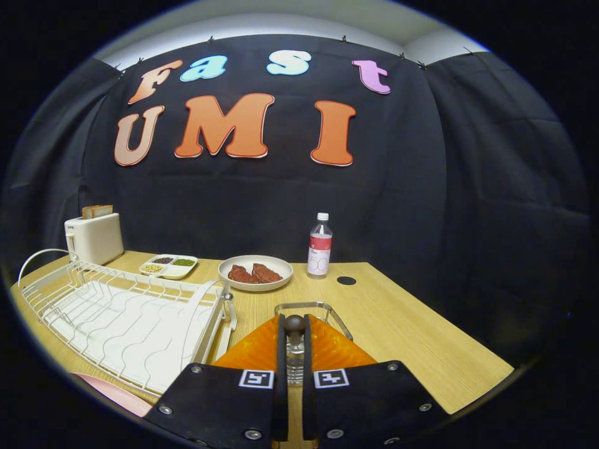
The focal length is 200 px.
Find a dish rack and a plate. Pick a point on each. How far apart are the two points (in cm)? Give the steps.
Dish rack: pixel (138, 322), depth ≈ 22.2 cm
Plate: pixel (244, 260), depth ≈ 56.4 cm
Difference in the image plane ≈ 12.6 cm
Depth difference = 56.4 - 22.2 = 34.2 cm
Straight-line distance = √(difference in the image plane² + depth difference²) = √(12.6² + 34.2²) = 36.4 cm
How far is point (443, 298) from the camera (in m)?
0.502
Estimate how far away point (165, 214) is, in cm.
63.4
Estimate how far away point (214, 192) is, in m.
0.631
